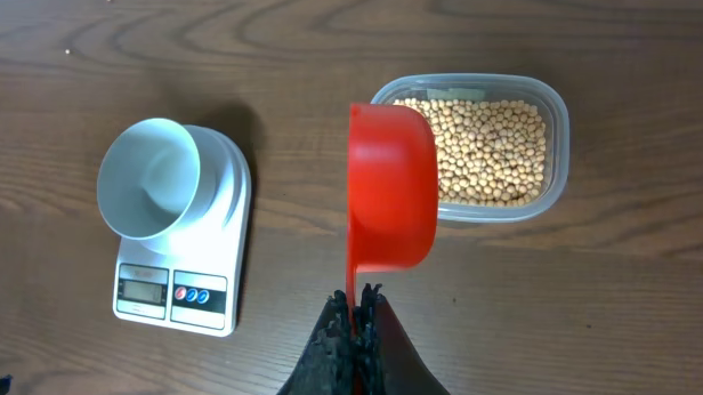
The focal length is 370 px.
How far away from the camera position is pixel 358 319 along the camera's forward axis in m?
0.084

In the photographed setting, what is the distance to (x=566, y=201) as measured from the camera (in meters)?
0.340

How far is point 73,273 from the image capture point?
45.4 cm

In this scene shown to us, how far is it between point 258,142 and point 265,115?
1.27 inches

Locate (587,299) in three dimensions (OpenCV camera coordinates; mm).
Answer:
(203, 88, 321)

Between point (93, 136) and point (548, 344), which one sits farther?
point (93, 136)

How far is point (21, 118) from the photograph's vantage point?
1.729 feet

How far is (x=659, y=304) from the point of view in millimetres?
309

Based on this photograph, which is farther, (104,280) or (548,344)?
(104,280)

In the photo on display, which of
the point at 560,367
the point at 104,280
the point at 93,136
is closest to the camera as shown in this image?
the point at 560,367

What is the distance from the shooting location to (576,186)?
34.1cm

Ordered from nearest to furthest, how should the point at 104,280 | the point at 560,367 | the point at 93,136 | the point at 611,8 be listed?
the point at 560,367 < the point at 611,8 < the point at 104,280 < the point at 93,136

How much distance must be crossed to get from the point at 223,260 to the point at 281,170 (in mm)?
114

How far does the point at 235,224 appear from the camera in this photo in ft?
1.269

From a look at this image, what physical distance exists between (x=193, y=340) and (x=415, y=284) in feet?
0.816

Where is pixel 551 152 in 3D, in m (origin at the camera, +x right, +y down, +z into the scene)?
(0.157, -0.036, 0.292)

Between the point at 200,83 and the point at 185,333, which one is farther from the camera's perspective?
the point at 200,83

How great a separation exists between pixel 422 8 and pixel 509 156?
20.8 centimetres

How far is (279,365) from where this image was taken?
37.3 cm

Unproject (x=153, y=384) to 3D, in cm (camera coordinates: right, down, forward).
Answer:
(-21.8, 20.5, 40.2)

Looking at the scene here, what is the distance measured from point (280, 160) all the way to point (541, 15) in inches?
12.25

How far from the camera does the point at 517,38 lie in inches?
14.80

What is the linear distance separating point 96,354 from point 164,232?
0.718ft
